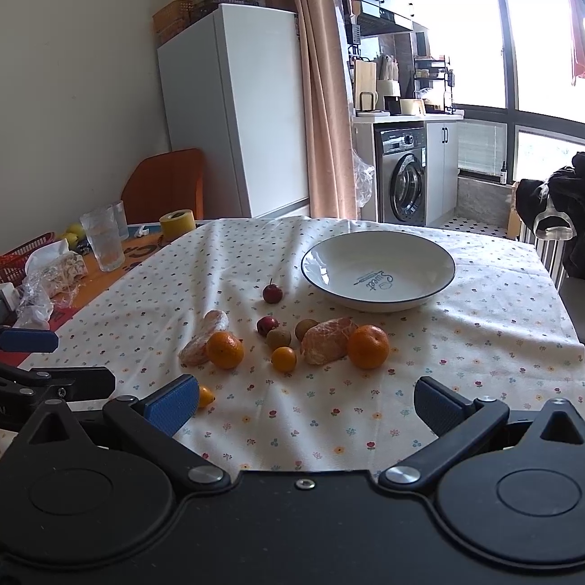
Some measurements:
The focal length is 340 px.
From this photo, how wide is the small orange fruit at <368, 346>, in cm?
Around 4.0 centimetres.
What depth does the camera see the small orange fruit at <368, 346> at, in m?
Around 0.308 metres.
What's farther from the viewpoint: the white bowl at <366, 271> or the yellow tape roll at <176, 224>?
The yellow tape roll.
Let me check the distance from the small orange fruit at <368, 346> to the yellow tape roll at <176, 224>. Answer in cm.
Around 55.6 centimetres.
